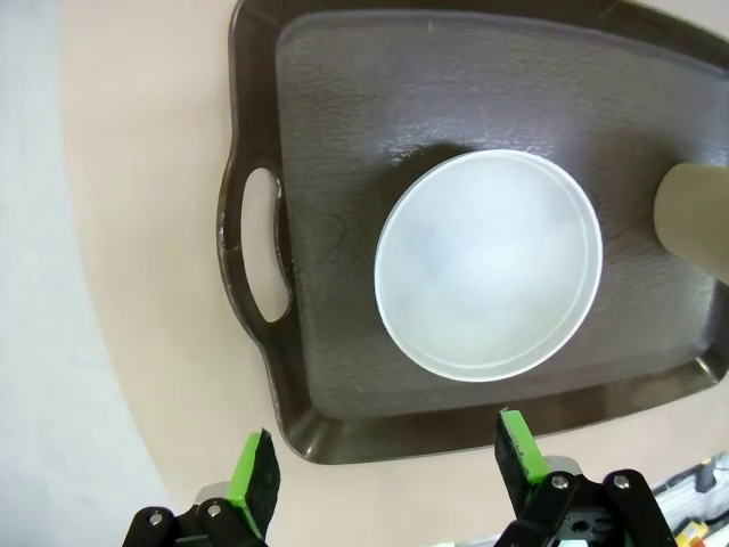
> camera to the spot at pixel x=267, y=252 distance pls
about 23.4 cm
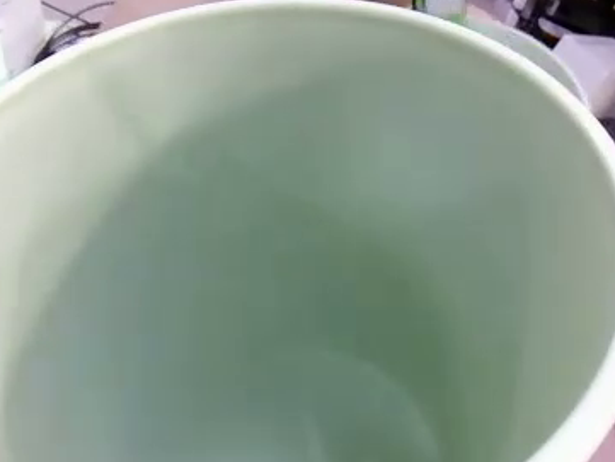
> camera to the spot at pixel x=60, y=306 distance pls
about 12.0 cm
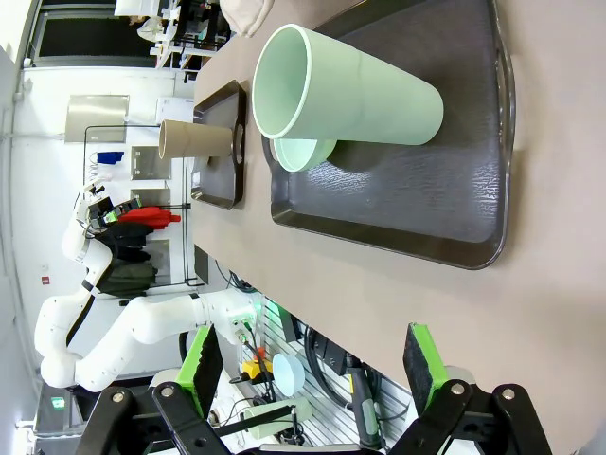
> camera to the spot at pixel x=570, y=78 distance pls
about 18.7 cm
